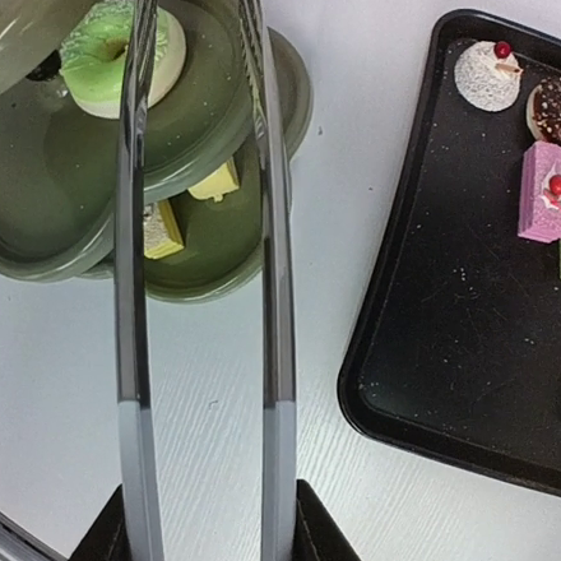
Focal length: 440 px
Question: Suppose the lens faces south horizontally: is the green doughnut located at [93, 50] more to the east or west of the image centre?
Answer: east

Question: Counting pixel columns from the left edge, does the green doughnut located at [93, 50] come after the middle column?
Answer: no

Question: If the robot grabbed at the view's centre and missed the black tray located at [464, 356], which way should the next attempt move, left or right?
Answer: right

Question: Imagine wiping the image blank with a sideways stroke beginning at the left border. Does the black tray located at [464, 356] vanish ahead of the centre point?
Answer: no

